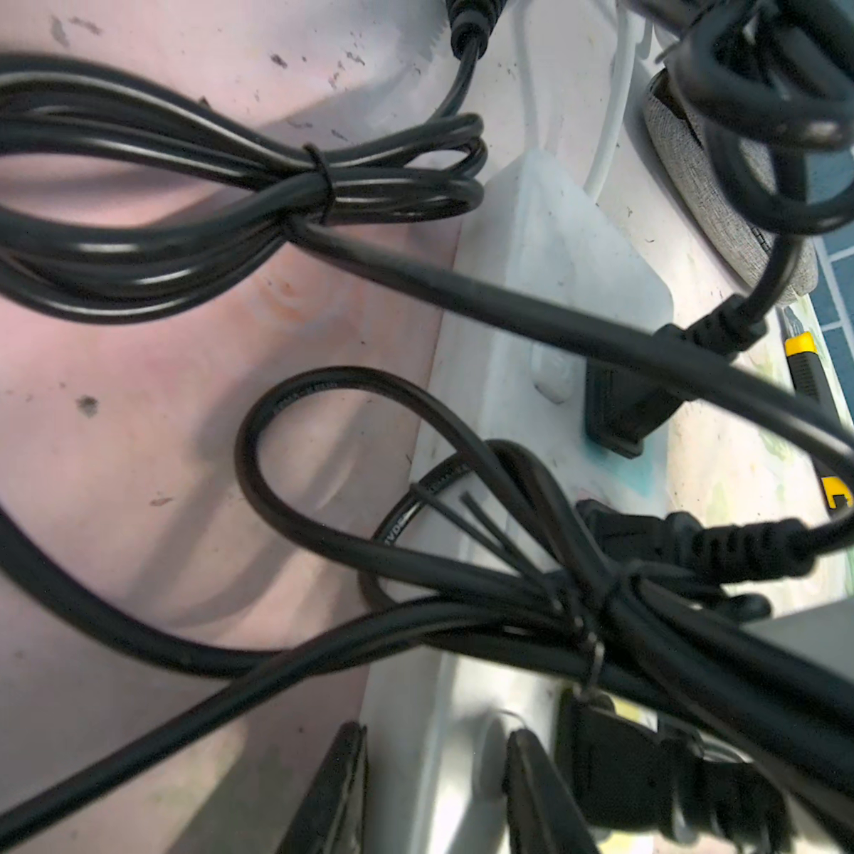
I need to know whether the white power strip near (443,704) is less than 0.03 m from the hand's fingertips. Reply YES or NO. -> YES.
